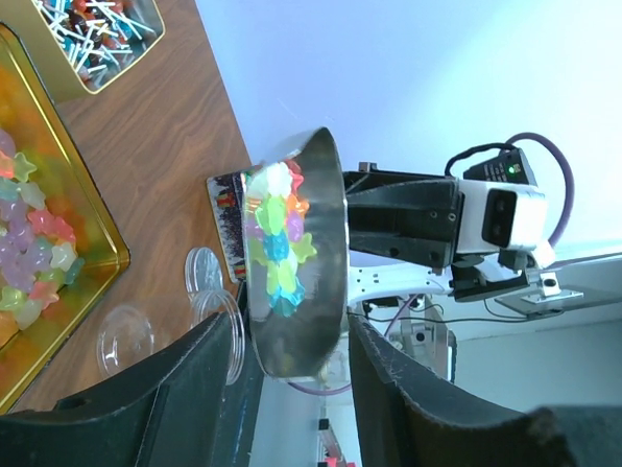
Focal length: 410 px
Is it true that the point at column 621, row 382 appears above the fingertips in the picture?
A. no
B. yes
A
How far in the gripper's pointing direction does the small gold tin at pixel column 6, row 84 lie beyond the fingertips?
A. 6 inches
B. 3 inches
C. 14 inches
A
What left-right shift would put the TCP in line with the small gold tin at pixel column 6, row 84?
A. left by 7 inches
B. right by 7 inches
A
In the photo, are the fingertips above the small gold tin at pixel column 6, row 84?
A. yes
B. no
B
